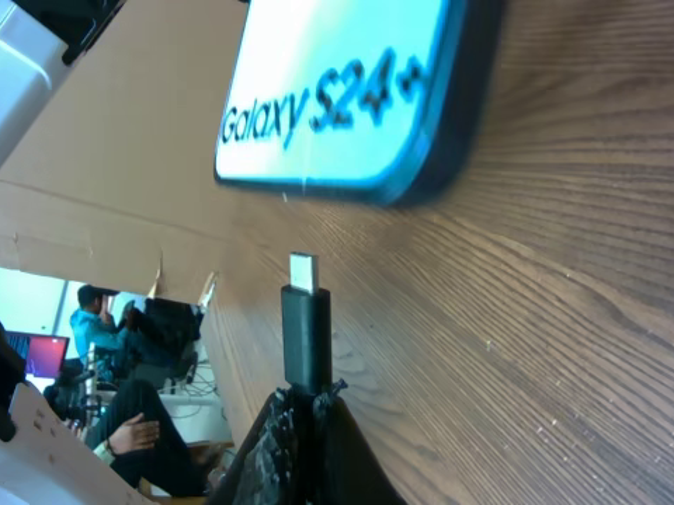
> Kindly provide the distance between pixel 294,321 and pixel 49,289. Use centimetres. Use a full sentence.
The straight-line distance between pixel 294,321 and pixel 49,289 is 361.5 cm.
> distance from camera to pixel 431,133 in centimetres? Use a full sentence.
The picture puts pixel 431,133 at a depth of 4.7 cm.
> Is pixel 49,289 less than 200 cm out from the lens? (yes/no)
No
